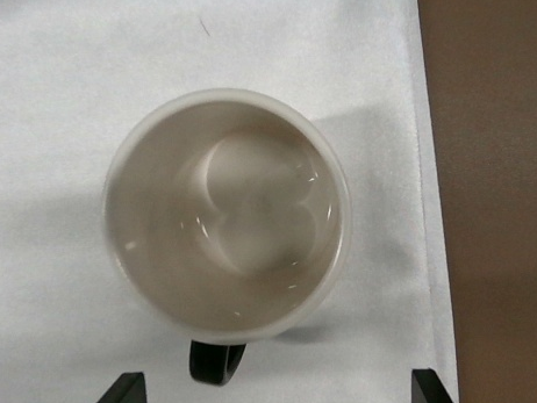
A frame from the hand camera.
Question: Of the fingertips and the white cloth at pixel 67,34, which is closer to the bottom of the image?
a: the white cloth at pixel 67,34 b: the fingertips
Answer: b: the fingertips

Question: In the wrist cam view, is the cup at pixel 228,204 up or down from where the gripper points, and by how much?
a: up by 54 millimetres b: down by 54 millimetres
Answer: a: up by 54 millimetres

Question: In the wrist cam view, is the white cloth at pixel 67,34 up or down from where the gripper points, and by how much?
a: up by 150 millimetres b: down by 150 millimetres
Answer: a: up by 150 millimetres

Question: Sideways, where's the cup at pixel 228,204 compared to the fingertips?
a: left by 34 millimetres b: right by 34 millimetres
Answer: a: left by 34 millimetres

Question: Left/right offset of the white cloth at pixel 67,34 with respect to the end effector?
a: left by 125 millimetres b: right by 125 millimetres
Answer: a: left by 125 millimetres

